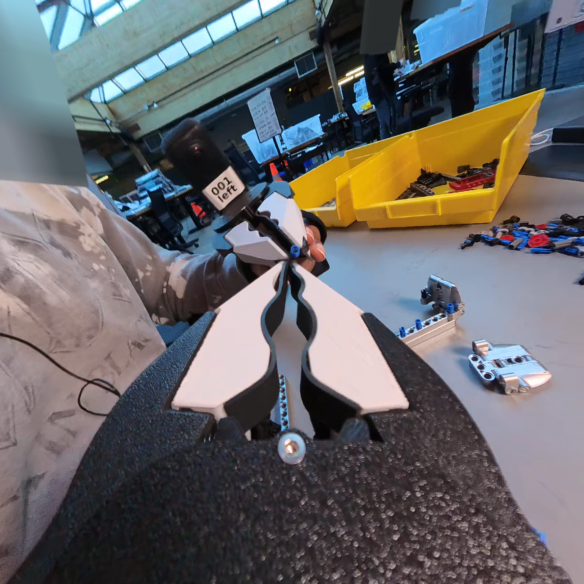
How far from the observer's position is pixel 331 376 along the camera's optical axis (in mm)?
72

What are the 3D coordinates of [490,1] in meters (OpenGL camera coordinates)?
(1.945, 2.841, -2.398)

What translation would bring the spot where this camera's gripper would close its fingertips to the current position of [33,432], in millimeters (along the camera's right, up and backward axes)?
(-190, -118, -28)

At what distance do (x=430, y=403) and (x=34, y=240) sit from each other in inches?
13.48

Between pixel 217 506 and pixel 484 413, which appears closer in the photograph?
pixel 217 506

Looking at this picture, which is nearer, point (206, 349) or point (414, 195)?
point (206, 349)

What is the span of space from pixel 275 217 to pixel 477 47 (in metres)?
3.83

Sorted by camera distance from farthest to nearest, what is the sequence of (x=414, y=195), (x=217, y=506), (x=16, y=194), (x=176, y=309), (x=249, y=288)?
(x=414, y=195) > (x=176, y=309) > (x=16, y=194) > (x=249, y=288) > (x=217, y=506)

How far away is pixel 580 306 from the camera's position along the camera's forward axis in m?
0.20

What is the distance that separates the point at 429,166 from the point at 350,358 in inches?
25.79

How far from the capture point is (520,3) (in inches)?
137.48

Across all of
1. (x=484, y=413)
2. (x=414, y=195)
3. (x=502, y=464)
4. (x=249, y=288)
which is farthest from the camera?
(x=414, y=195)

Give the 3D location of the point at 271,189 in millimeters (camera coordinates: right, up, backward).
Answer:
(-21, 101, -242)

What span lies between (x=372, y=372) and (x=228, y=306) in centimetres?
6.0

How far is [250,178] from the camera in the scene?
10.931 ft

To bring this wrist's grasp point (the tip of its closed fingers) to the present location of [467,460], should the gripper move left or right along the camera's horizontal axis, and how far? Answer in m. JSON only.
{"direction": "right", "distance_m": 0.038}

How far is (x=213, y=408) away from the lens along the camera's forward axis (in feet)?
0.21

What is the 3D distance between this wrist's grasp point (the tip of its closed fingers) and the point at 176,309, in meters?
0.33

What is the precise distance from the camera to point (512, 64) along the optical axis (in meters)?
4.02

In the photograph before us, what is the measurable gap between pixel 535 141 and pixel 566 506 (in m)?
0.67

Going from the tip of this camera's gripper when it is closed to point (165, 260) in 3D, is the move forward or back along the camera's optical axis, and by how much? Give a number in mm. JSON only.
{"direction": "forward", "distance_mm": 263}

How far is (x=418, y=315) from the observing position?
25.3 cm

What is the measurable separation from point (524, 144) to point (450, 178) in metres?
0.12

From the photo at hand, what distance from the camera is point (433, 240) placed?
0.36 metres

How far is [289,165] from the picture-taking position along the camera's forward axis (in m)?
2.58

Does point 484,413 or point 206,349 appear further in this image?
point 484,413

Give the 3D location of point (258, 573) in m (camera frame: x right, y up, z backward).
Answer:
(-0.005, -0.043, -0.037)
